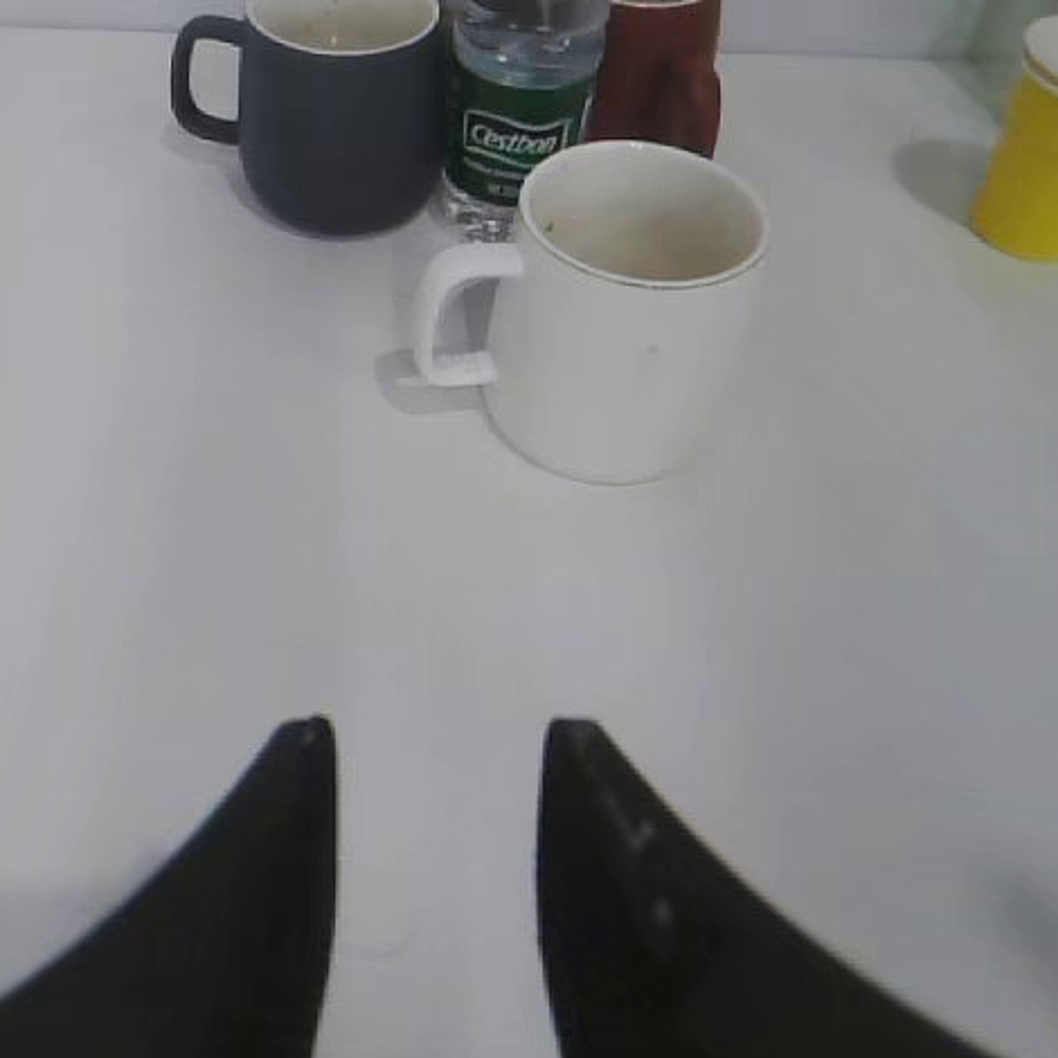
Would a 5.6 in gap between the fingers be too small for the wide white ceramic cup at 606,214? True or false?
False

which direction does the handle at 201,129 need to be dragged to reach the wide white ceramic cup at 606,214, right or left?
Right

